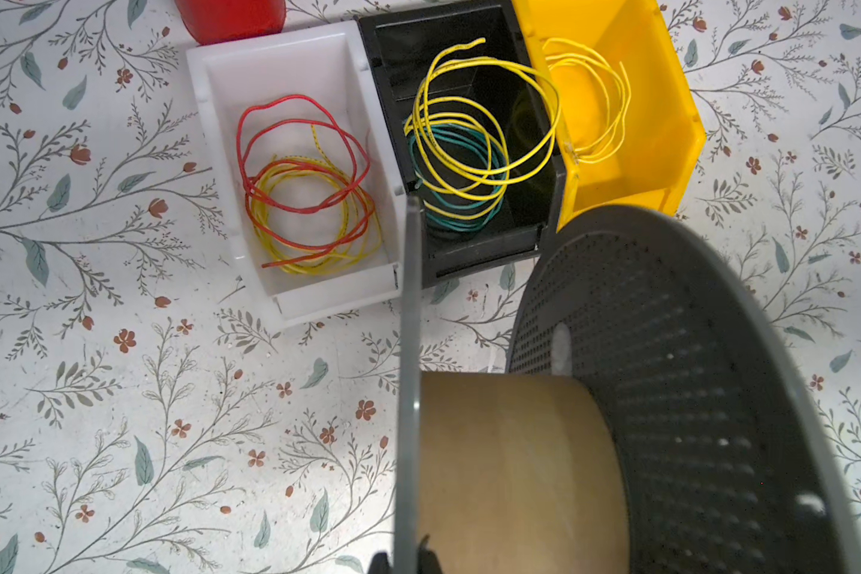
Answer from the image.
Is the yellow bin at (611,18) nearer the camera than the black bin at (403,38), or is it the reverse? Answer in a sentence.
For the yellow bin at (611,18) versus the black bin at (403,38), closer to the camera is the black bin.
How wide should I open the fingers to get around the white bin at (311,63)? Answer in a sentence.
Width-wise, the white bin at (311,63) comes in at 11.9 centimetres.
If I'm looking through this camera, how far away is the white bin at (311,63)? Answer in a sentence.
The photo places the white bin at (311,63) at a depth of 29.7 centimetres.
